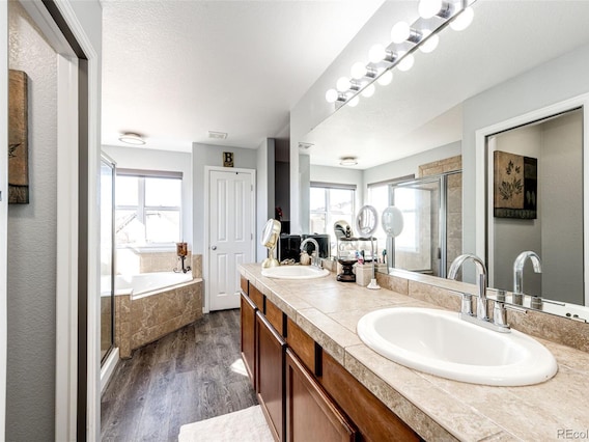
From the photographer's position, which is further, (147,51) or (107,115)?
(107,115)

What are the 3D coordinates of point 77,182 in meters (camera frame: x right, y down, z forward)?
(-0.99, -0.18, 1.22)

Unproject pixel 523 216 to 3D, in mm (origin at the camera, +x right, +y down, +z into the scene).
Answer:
(771, -15, 925)

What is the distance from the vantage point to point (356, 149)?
69.5 inches

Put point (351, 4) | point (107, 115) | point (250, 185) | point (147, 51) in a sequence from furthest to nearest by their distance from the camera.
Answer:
point (250, 185) → point (107, 115) → point (147, 51) → point (351, 4)

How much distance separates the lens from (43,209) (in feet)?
3.84

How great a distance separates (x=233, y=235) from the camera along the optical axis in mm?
4114

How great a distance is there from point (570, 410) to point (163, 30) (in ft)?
7.59

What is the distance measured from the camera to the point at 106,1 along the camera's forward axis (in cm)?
143

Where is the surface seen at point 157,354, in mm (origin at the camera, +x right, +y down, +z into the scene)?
(-1350, 1309, 2645)

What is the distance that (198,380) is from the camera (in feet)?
7.20

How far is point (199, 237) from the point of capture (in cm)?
397

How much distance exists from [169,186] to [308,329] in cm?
415

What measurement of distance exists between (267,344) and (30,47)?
1.78m

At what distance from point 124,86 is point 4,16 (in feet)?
6.31

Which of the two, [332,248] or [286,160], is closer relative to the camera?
[332,248]

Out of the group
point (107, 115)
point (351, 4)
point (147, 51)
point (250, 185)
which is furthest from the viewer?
point (250, 185)

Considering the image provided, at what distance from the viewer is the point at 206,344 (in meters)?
2.88

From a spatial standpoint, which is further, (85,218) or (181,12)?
(181,12)

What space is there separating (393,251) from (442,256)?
0.31 metres

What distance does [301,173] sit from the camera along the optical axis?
2487mm

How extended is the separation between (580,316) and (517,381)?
37cm

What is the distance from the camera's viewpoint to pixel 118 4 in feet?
4.77
